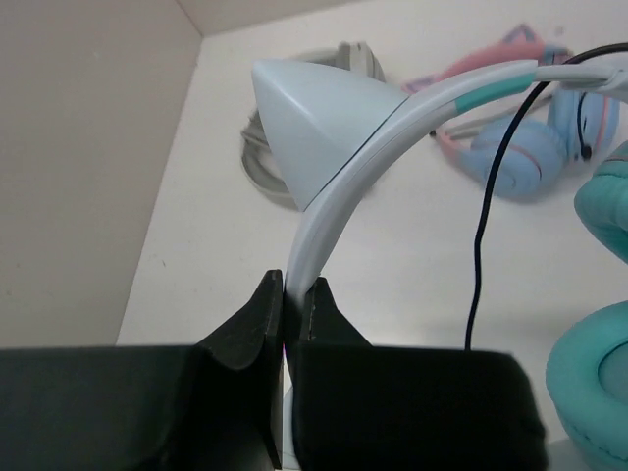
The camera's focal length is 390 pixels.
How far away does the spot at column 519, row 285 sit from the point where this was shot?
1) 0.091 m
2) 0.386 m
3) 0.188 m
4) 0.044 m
2) 0.386 m
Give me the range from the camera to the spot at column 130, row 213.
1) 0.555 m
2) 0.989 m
1) 0.555 m
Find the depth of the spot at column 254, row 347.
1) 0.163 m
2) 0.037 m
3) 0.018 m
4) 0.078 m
4) 0.078 m
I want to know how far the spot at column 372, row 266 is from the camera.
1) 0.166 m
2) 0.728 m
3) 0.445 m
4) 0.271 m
3) 0.445 m
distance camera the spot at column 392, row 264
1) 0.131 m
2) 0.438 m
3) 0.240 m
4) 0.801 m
2) 0.438 m
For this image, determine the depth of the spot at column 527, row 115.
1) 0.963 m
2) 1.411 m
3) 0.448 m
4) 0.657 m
3) 0.448 m
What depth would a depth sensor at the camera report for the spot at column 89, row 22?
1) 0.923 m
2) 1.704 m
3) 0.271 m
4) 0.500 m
4) 0.500 m
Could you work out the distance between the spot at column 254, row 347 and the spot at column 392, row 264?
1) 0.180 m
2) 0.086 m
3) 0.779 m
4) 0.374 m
4) 0.374 m
